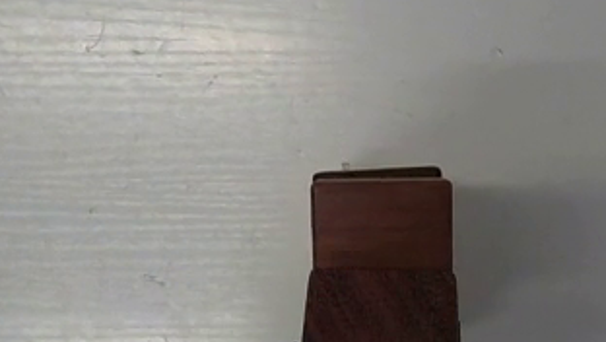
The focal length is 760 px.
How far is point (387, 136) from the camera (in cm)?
26.1
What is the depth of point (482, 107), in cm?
26.1
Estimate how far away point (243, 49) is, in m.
0.255
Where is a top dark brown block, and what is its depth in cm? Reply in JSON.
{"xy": [379, 238], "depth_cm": 16.0}
